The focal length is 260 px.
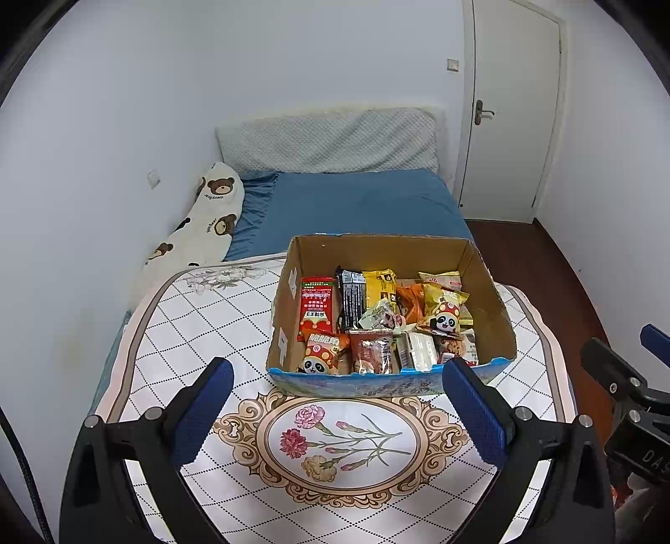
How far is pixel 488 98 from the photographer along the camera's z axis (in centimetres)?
117.9

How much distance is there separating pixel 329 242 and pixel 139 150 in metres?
1.14

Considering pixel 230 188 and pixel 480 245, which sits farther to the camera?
pixel 480 245

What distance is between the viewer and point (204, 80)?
114.7 cm

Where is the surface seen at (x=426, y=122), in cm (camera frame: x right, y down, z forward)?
(57.3, -103.0, 135.0)

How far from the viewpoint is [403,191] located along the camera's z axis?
1386 millimetres

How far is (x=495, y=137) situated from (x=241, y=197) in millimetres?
1807

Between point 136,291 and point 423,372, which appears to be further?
point 136,291

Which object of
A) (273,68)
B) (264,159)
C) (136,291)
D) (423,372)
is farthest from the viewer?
(264,159)

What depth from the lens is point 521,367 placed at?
36.2cm

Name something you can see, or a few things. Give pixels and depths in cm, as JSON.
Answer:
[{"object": "bear-print pillow", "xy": [205, 221], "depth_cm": 121.1}, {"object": "blue sheet", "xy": [359, 205], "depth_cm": 131.2}, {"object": "white patterned cloth", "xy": [201, 327], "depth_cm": 41.9}, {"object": "grey headboard cushion", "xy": [330, 139], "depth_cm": 148.3}, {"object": "red packet", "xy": [316, 305], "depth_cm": 46.1}, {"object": "open cardboard box", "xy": [488, 288], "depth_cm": 37.9}]

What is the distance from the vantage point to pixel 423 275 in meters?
0.48

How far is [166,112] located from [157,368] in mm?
1360

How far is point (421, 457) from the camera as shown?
301 mm

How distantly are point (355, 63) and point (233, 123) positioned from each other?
890 millimetres

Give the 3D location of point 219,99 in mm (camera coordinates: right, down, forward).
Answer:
(-793, -1231, 1272)

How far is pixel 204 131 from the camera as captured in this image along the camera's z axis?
131.6 centimetres

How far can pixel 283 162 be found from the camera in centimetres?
159.7
